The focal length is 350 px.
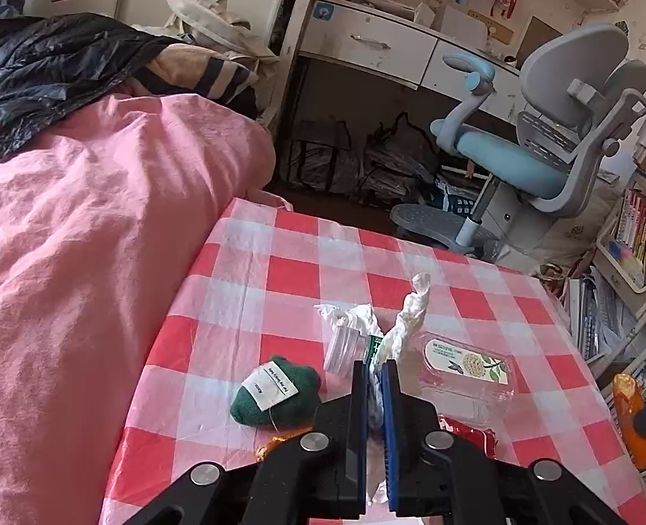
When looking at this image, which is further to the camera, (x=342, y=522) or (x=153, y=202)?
(x=153, y=202)

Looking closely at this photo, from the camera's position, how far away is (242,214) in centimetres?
43.2

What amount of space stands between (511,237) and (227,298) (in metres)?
1.09

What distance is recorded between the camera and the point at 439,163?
1580 millimetres

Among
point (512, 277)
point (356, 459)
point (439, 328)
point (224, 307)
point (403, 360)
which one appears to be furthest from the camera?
point (512, 277)

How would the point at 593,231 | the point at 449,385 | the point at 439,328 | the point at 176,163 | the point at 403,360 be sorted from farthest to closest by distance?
the point at 593,231 → the point at 176,163 → the point at 439,328 → the point at 449,385 → the point at 403,360

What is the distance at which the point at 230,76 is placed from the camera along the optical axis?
622 millimetres

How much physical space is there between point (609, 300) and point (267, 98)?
3.965ft

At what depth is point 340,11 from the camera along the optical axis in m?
0.89

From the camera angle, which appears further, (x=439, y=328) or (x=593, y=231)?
(x=593, y=231)

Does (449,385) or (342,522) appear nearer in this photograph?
(342,522)

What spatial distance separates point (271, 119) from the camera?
0.91 metres

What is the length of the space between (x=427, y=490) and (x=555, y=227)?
42.33 inches

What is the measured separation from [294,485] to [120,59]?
27.28 inches

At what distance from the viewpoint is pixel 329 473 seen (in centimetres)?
6.5

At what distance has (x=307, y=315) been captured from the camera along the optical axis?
33.4 cm

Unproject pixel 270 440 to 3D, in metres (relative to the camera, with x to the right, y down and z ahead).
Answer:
(-0.040, 0.124, 0.225)

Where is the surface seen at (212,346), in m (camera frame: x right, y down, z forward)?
(-0.092, 0.067, 0.275)

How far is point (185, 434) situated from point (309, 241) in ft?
0.89

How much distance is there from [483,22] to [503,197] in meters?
0.89

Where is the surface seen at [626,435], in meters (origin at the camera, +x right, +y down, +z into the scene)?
(0.205, 0.118, 0.151)

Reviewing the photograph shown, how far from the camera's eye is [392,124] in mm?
1474

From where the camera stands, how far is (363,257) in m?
0.43
